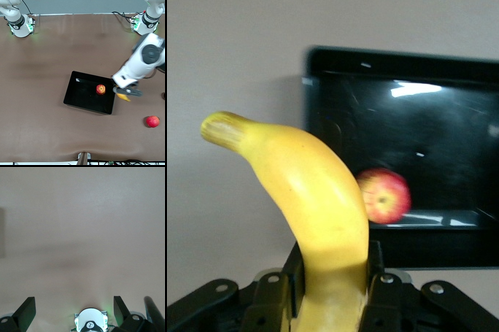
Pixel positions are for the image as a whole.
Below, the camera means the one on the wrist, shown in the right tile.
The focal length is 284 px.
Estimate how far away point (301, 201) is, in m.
0.132
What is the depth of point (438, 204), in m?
0.421
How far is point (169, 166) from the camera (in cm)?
38.2
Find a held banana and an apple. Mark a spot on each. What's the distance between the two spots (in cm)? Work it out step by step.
Held banana: at (312, 215), depth ≈ 13.2 cm
Apple: at (385, 195), depth ≈ 35.3 cm
Gap across the image ≈ 6.1 cm
Depth gap = 35.3 - 13.2 = 22.1 cm
Straight-line distance = √(gap across the image² + depth gap²) = √(6.1² + 22.1²) = 22.9 cm
